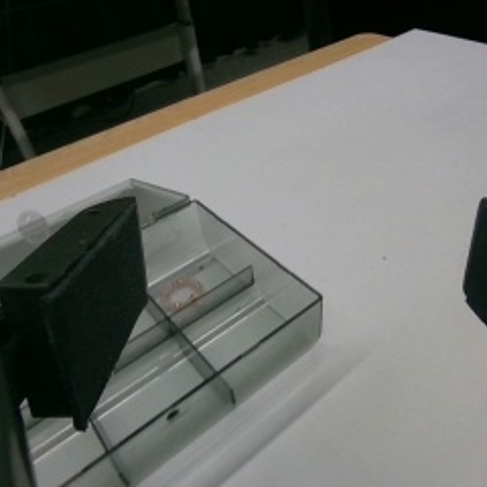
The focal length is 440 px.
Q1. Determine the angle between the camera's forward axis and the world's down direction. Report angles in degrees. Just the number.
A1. 50

